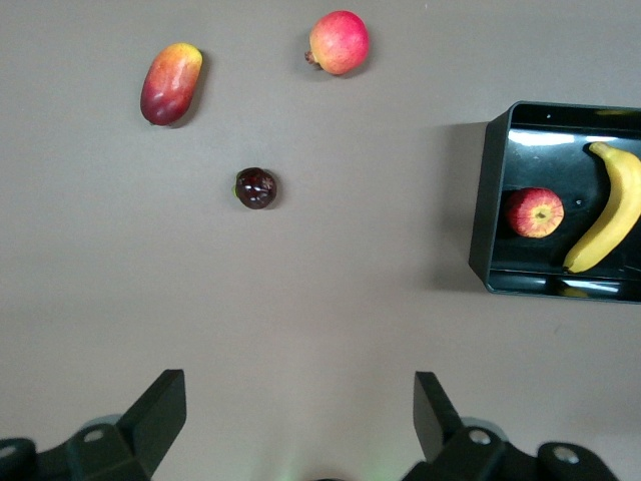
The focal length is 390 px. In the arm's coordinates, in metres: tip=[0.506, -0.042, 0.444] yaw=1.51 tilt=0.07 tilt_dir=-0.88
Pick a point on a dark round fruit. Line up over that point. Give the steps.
Dark round fruit: at (254, 189)
Going straight down, the gripper lands at: (333, 244)
Offset right in the picture ≈ -0.107 m
Offset up in the picture ≈ 0.087 m
Picture right, in the arm's axes = (cos(yaw), sin(yaw)) = (cos(1.51), sin(1.51)) = (0.061, 0.998)
Picture up, in the arm's axes = (-sin(yaw), cos(yaw)) = (-0.998, 0.061)
Move = offset right × picture right + offset up × picture up = -0.107 × (0.061, 0.998) + 0.087 × (-0.998, 0.061) = (-0.093, -0.101) m
New position = tip + move = (0.506, -0.042) + (-0.093, -0.101) = (0.413, -0.143) m
Length of the move = √((-0.093)² + (-0.101)²) = 0.137 m
Lined up to begin with (within 0.02 m)? 0.137 ≥ 0.02, so no
